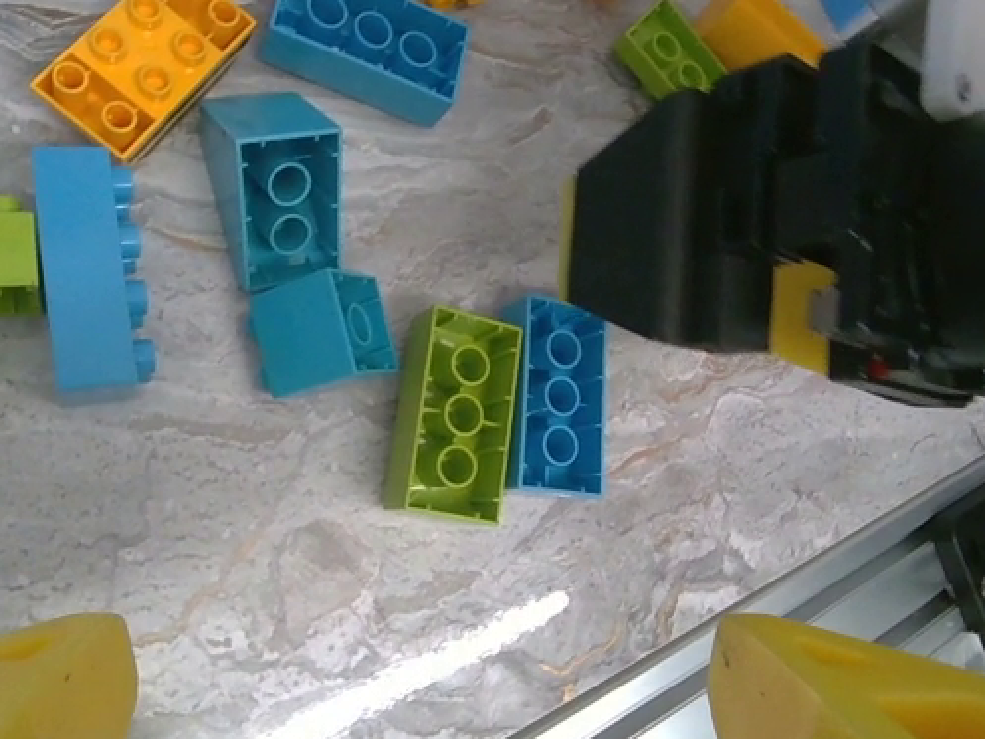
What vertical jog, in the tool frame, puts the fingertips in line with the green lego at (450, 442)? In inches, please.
down: 2.0
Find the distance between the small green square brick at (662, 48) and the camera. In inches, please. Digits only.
12.5
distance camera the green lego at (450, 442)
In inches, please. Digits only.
9.4
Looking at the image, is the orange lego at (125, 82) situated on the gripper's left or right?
left
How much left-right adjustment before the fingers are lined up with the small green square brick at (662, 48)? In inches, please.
right: 3.9
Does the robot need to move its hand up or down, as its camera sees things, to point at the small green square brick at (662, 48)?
up
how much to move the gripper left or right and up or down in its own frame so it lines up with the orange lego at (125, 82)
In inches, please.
left: 3.3, then up: 2.0
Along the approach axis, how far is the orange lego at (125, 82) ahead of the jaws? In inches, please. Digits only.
6.5
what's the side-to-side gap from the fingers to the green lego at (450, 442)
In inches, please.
right: 0.4
